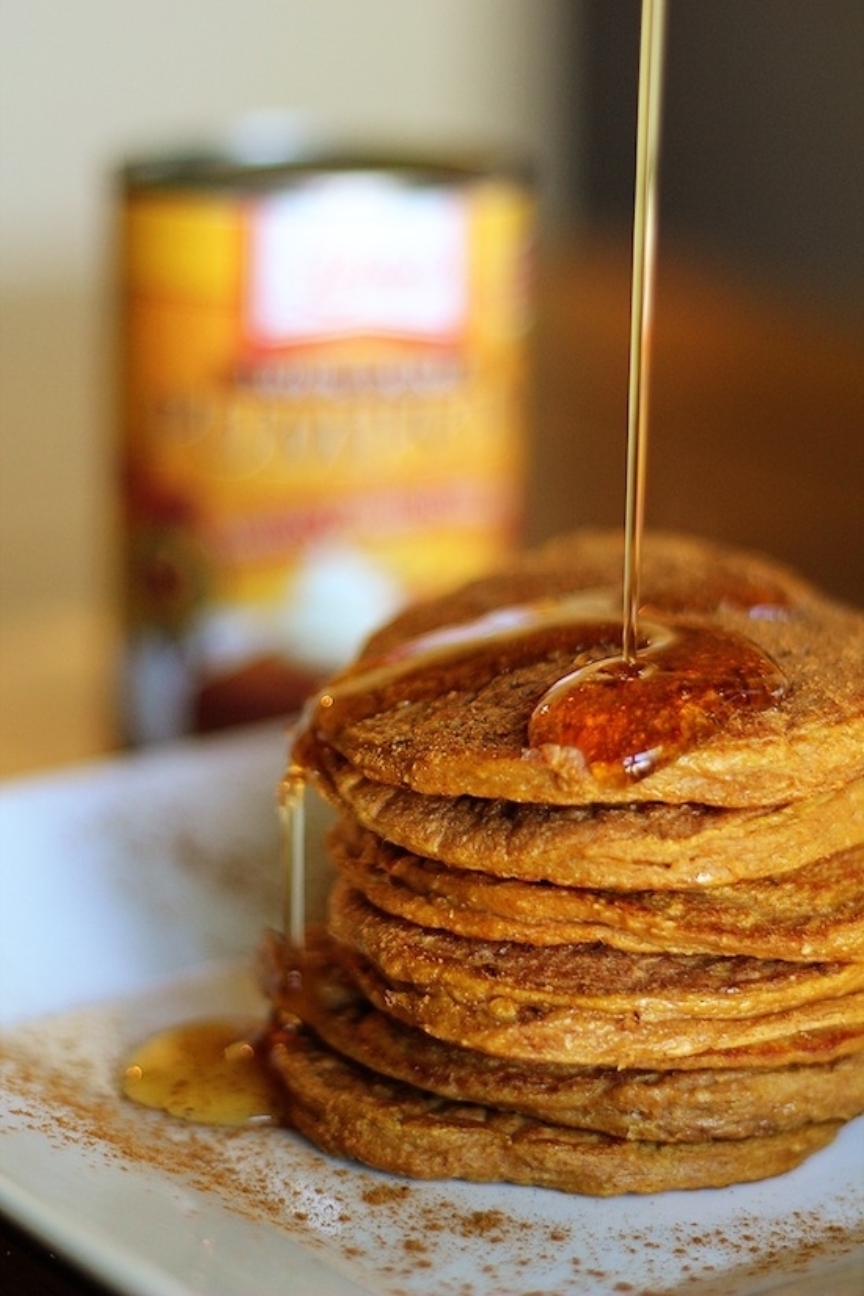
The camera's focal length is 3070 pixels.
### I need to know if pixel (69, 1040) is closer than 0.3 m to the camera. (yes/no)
No

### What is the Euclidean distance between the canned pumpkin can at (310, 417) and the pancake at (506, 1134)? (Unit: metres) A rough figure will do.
0.19

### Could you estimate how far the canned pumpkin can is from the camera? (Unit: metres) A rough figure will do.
0.60

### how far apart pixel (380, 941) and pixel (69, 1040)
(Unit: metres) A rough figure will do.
0.07

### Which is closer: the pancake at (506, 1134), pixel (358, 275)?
pancake at (506, 1134)

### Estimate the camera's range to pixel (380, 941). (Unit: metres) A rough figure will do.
0.45

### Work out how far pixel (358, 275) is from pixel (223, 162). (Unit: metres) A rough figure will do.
0.04

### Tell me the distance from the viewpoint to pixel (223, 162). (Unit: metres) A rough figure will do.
0.60

